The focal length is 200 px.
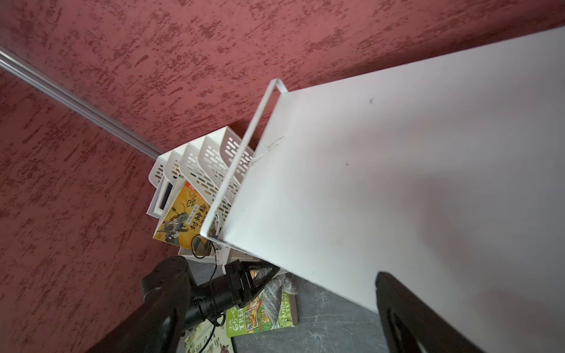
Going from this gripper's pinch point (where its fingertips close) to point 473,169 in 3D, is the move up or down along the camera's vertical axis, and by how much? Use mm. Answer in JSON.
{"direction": "up", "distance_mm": 52}

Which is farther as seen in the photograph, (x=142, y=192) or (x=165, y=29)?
(x=142, y=192)

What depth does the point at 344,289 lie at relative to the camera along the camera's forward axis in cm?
12.8

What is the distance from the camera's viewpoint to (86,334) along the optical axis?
1.952 ft

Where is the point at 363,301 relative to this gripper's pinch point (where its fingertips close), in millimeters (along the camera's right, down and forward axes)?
(50, 22, 24)

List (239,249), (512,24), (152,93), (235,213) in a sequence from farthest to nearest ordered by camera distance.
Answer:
1. (152,93)
2. (512,24)
3. (235,213)
4. (239,249)

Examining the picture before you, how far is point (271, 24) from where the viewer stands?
0.334 metres

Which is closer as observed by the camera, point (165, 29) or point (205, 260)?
point (165, 29)

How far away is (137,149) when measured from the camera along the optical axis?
75.9 cm

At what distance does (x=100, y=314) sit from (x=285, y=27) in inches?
35.92

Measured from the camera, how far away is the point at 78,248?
0.599 m

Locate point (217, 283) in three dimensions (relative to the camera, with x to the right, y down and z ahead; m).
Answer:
(-0.112, 0.190, 0.364)

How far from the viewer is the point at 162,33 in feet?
1.263

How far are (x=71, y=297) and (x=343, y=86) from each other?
0.879 m

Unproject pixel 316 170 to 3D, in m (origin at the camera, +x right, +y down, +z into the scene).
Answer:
(0.035, -0.002, 0.187)

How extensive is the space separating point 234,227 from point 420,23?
0.381 m

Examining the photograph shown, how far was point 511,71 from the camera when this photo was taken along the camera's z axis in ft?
0.448

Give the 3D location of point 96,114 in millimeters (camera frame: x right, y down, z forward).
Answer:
(-598, -178, 649)

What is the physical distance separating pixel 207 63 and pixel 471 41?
0.466 m

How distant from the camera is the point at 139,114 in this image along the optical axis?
0.633 m

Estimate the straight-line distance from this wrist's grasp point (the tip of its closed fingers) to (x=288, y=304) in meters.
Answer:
0.421

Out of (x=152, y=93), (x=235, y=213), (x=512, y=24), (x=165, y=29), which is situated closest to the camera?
(x=235, y=213)

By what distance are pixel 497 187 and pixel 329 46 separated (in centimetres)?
32.0

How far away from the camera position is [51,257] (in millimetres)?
553

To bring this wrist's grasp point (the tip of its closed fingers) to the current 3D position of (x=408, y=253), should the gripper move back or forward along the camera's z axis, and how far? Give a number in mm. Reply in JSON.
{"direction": "forward", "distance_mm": 25}

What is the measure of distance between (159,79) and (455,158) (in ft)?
1.903
